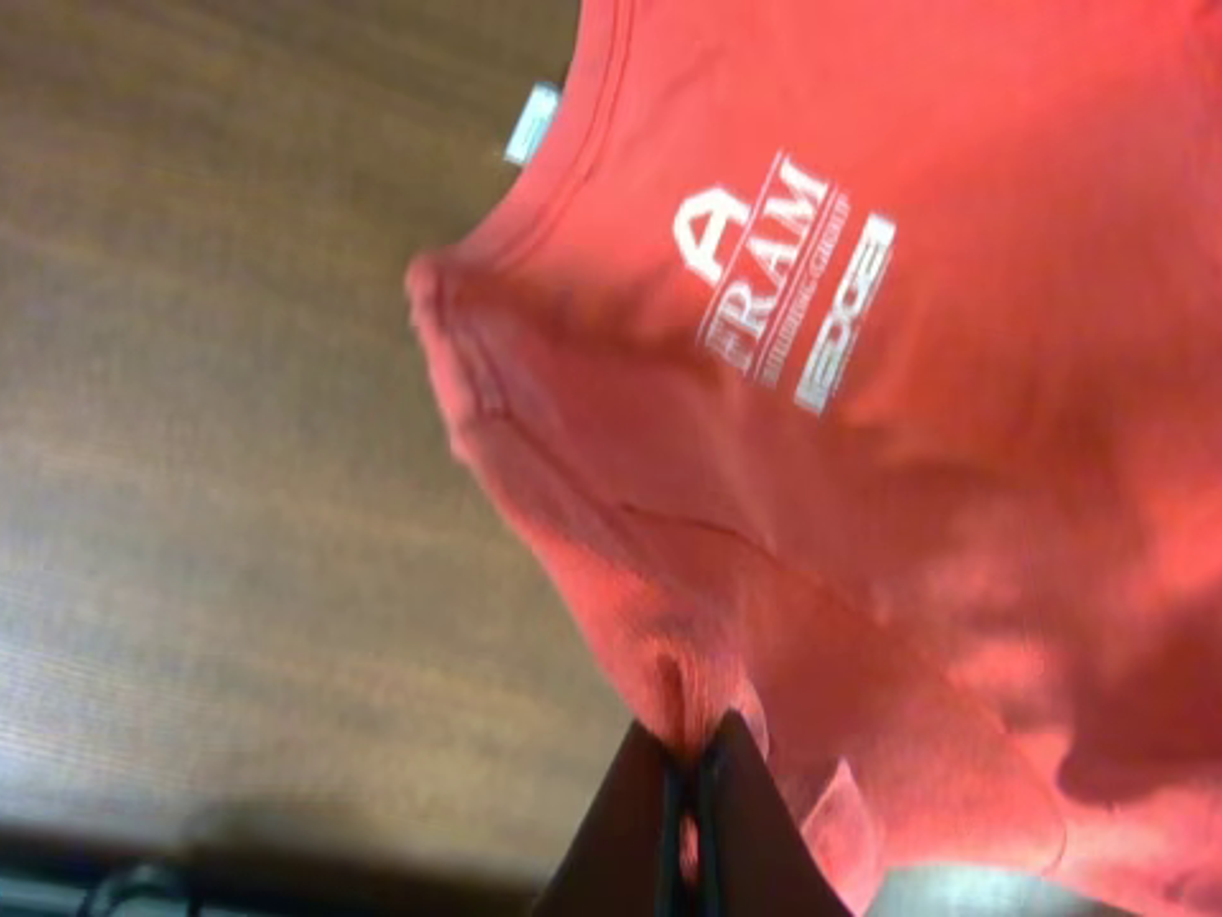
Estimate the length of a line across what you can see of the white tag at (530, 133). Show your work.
Physical size ≈ 3.8 cm
Edge pixels: (516, 165), (551, 86)
Size in the image = √((551 − 516)² + (165 − 86)²) = 86 px
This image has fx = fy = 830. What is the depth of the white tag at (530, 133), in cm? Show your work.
Depth = focal length × physical size ÷ size in the image = 830 × 3.8 ÷ 86 = 36.7 cm
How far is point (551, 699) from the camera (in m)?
0.351
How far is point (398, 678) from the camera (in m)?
0.337
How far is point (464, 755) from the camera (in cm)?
34.2
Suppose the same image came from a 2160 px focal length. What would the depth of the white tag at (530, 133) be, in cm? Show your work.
Depth = focal length × physical size ÷ size in the image = 2160 × 3.8 ÷ 86 = 95.4 cm
